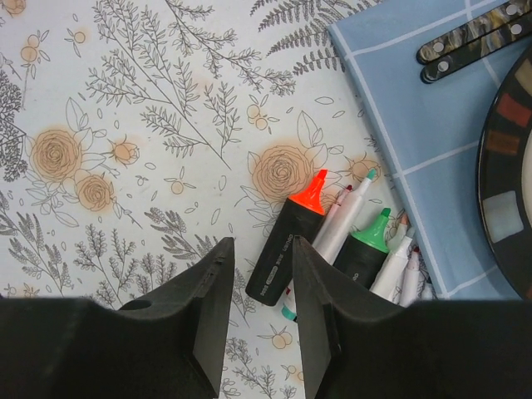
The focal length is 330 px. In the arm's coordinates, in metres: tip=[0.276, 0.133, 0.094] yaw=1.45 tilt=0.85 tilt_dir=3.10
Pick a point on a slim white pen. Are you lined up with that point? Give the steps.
Slim white pen: pixel (383, 287)
Where the gripper would land if it went straight down: (273, 229)
Offset right in the picture ≈ 0.072 m
Offset up in the picture ≈ -0.036 m
Picture right, in the arm's axes = (cos(yaw), sin(yaw)) = (cos(1.45), sin(1.45)) = (0.121, 0.993)
Picture up, in the arm's axes = (-sin(yaw), cos(yaw)) = (-0.993, 0.121)
Move = offset right × picture right + offset up × picture up = 0.072 × (0.121, 0.993) + (-0.036) × (-0.993, 0.121) = (0.044, 0.067) m
Goal = tip + move = (0.276, 0.133) + (0.044, 0.067) = (0.320, 0.200) m
Distance to move = √(0.044² + 0.067²) = 0.080 m
Lined up (within 0.02 m)? 0.080 ≥ 0.02, so no
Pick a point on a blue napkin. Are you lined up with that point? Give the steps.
Blue napkin: pixel (427, 125)
Where the gripper would land if it went straight down: (273, 229)
Offset right in the picture ≈ 0.100 m
Offset up in the picture ≈ 0.070 m
Picture right, in the arm's axes = (cos(yaw), sin(yaw)) = (cos(1.45), sin(1.45)) = (0.121, 0.993)
Picture up, in the arm's axes = (-sin(yaw), cos(yaw)) = (-0.993, 0.121)
Move = offset right × picture right + offset up × picture up = 0.100 × (0.121, 0.993) + 0.070 × (-0.993, 0.121) = (-0.057, 0.108) m
Goal = tip + move = (0.276, 0.133) + (-0.057, 0.108) = (0.219, 0.241) m
Distance to move = √((-0.057)² + 0.108²) = 0.122 m
Lined up (within 0.02 m)? 0.122 ≥ 0.02, so no
